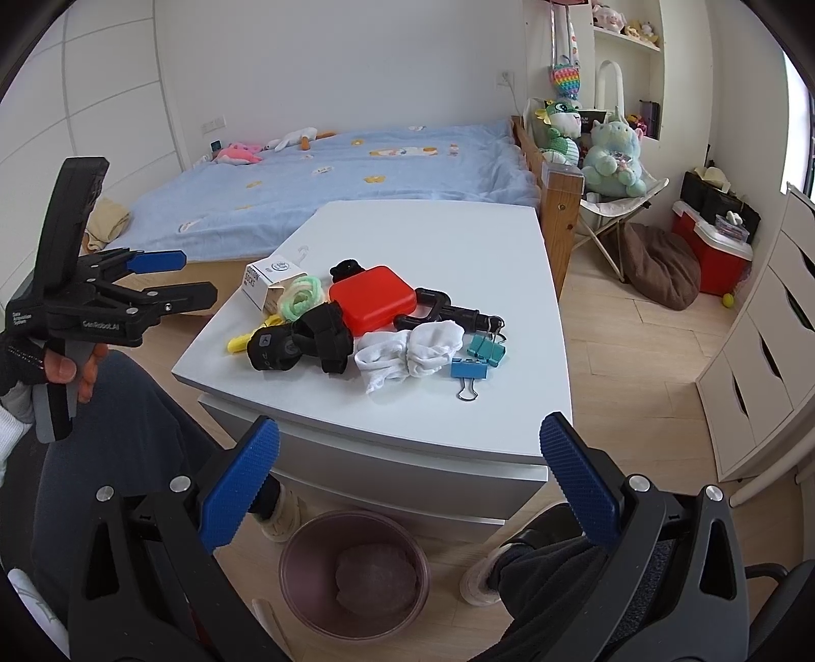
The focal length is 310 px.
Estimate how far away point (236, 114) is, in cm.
142.8
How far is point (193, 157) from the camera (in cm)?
168.1
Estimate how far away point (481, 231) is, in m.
0.374
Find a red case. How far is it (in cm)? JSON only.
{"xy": [372, 297], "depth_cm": 25.8}
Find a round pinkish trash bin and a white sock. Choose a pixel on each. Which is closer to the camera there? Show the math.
Round pinkish trash bin: at (309, 589), depth ≈ 35.5 cm
White sock: at (380, 357), depth ≈ 20.2 cm
Depths: 20.2 < 35.5
Closer to the camera: white sock
